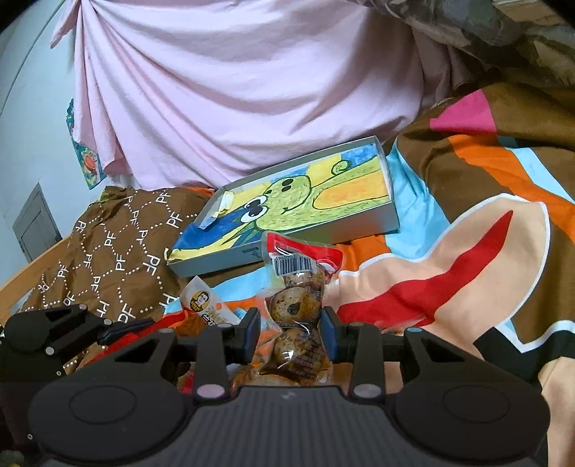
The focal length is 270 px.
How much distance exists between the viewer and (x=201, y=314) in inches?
8.32

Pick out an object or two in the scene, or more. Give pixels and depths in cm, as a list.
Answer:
- egg pouch (298, 287): 14.5 cm
- quilt (467, 251): 18.9 cm
- green cartoon drawing (287, 204): 43.8 cm
- grey box (389, 215): 26.8 cm

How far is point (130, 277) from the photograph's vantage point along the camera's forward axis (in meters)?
0.389

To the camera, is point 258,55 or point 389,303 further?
point 258,55

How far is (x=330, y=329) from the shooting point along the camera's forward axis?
0.108m

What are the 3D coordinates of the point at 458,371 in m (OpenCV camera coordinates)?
(0.046, 0.033, 0.057)

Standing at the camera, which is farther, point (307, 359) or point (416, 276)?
point (416, 276)

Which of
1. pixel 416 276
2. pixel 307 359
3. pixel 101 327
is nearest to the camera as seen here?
pixel 307 359

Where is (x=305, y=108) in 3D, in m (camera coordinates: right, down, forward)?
(0.031, -0.282, 0.479)

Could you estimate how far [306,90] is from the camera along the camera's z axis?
462 millimetres

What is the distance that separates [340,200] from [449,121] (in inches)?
7.64

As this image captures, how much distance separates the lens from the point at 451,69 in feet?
1.159

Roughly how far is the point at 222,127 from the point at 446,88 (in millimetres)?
476

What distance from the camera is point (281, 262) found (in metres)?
0.158

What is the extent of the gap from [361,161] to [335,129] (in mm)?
89

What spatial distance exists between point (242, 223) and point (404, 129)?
309 mm

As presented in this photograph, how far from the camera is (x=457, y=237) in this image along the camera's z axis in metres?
0.205

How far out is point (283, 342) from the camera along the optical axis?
0.412 ft
